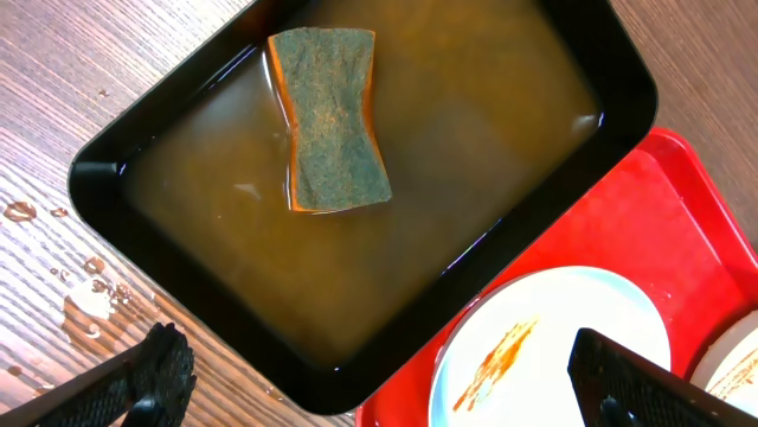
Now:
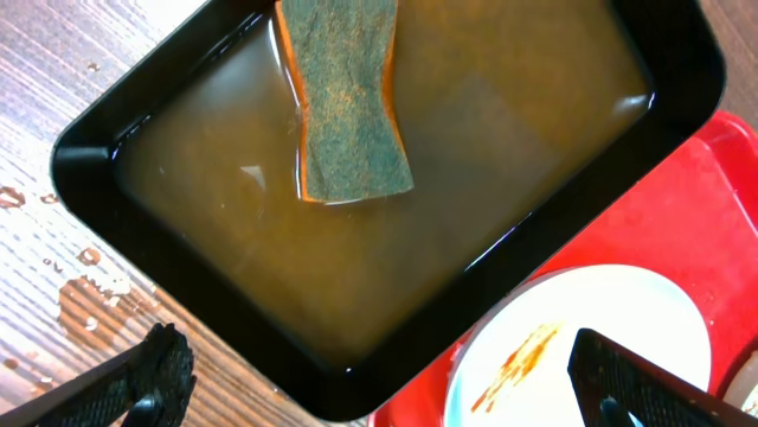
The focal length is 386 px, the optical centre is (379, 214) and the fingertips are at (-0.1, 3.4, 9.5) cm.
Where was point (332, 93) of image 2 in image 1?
[318, 115]
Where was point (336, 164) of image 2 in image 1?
[323, 177]
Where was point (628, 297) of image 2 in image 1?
[593, 297]
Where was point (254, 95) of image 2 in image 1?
[248, 117]
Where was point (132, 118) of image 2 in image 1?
[140, 137]
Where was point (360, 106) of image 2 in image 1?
[344, 125]
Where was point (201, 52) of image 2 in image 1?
[203, 80]
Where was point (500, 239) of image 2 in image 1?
[474, 243]
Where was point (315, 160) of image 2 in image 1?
[304, 174]
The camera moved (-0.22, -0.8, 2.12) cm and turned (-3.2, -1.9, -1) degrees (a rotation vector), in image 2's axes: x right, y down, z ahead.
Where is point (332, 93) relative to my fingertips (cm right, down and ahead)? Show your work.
Match in image 1: (318, 115)
Lens distortion: small
With the camera's turn undone = (318, 115) rotated by (3.2, 1.9, 1) degrees = (332, 91)
Shift in y = 91 - 93 = -2 px, too small to triangulate
Estimated depth: about 16.7 cm
Right of the camera = (x - centre x) * depth / focal length = (332 - 379) * 16.7 / 386 = -2.0 cm
Down from the camera = (y - centre y) * depth / focal length = (93 - 214) * 16.7 / 386 = -5.2 cm
Offset = (right, down, depth) - fingertips = (-2.0, -5.2, 16.7) - (-0.1, 3.4, 9.5) = (-1.9, -8.6, 7.2) cm
Would the fingertips close on that exact spot? no
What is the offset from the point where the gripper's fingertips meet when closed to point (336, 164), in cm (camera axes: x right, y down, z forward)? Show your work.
Match in image 1: (323, 177)
Lens distortion: small
With the camera's turn undone = (323, 177) rotated by (3.2, 1.9, 1) degrees = (337, 154)
Shift in y = 154 - 164 = -10 px
Pixels from centre = 154 - 214 = -60 px
Depth = (focal length * move down - pixels from centre * move ahead) / shift = (386 * (-0.8) - (-60) * 2.12) / (-10) = (-308.8 - (-127.2)) / (-10) = -181.6 / (-10) = 18.2 cm
Right of the camera = (x - centre x) * depth / focal length = (336 - 379) * 18.2 / 386 = -2.0 cm
Down from the camera = (y - centre y) * depth / focal length = (164 - 214) * 18.2 / 386 = -2.4 cm
Offset = (right, down, depth) - fingertips = (-2.0, -2.4, 18.2) - (-0.1, 3.4, 9.5) = (-1.9, -5.8, 8.7) cm
Would the fingertips close on that exact spot? no
